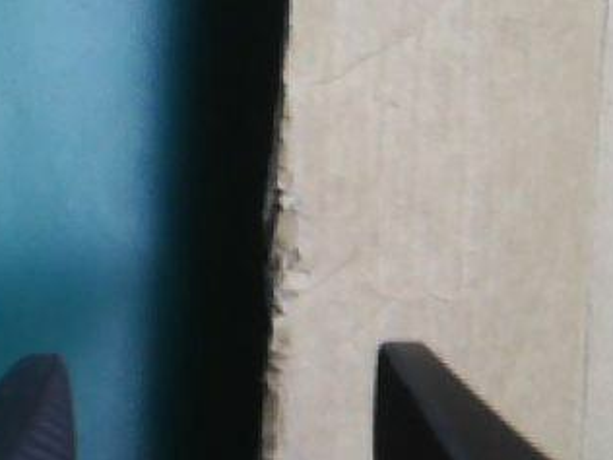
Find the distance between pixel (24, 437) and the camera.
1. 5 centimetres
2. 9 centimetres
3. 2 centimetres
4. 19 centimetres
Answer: 2.
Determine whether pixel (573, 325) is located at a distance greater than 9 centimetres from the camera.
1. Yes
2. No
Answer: 1.
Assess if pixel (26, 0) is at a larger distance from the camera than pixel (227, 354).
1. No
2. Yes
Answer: 1.
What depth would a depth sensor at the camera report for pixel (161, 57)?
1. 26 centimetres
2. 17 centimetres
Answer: 2.
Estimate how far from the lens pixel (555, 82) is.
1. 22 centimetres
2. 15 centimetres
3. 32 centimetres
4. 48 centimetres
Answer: 1.
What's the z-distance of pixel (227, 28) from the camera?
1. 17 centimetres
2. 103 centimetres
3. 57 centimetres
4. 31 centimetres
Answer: 1.
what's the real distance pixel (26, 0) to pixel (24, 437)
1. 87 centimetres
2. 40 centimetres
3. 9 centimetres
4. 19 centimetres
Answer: 3.
